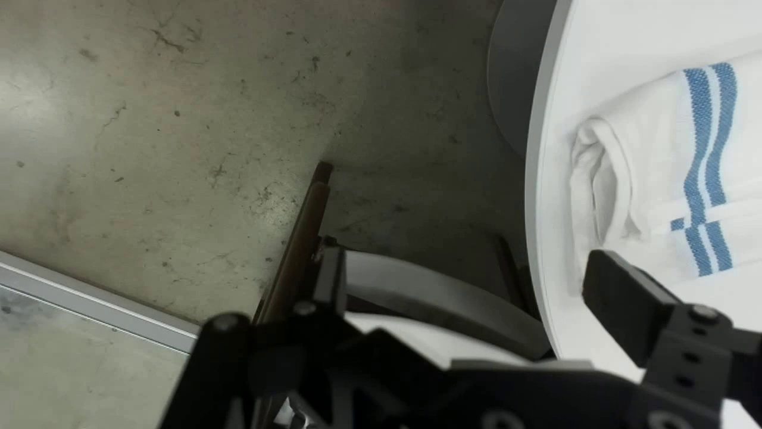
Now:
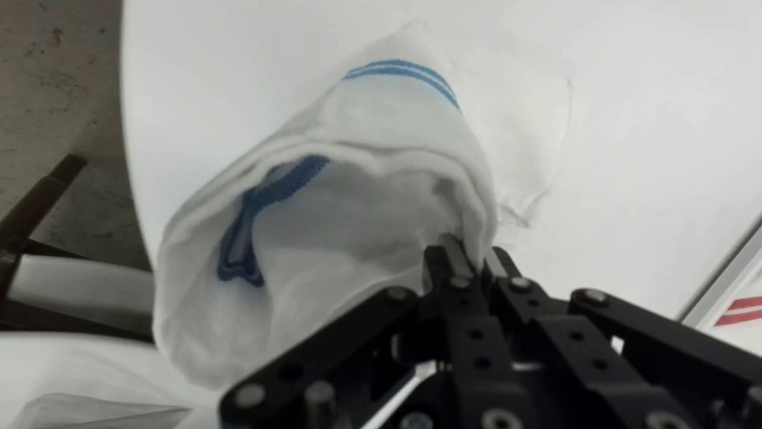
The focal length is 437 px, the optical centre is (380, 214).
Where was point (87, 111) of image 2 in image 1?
[334, 123]
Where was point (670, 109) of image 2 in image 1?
out of view
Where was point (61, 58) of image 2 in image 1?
[318, 81]
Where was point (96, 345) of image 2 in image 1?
[411, 328]
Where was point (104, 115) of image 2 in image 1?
[347, 126]
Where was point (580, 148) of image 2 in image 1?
out of view
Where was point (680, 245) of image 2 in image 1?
out of view
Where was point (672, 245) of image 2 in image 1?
out of view
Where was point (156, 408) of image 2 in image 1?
hidden
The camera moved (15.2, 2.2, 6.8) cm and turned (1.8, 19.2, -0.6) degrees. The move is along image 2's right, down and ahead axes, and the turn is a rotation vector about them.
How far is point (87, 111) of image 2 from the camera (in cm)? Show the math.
In image 1: (334, 123)
Lens distortion: small
Corrected for the turn = (334, 123) rotated by (-1.8, -19.2, 0.6) degrees = (176, 128)
Parallax in x = 176 - 87 = 89 px
Pixels from centre = 176 - 380 = -204 px
Depth = (focal length * move right - pixels from centre * move ahead) / parallax = (437 * 15.2 - (-204) * 6.8) / 89 = (6642.4 - (-1387.2)) / 89 = 8029.6 / 89 = 90.2 cm
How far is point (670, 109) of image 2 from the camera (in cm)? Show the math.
In image 1: out of view, so can't triangulate
Depth by eye ≈ 38.1 cm
